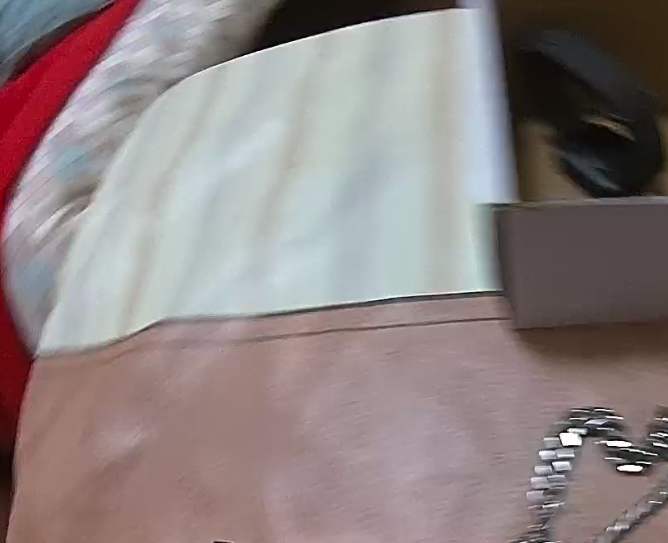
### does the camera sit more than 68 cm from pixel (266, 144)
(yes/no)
no

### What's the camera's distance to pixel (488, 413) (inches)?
6.1 in

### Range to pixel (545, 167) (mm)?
200 mm

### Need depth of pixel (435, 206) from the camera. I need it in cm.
20.9 cm

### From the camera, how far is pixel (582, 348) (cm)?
15.5 cm

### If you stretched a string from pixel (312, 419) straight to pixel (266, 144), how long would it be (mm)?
159 mm

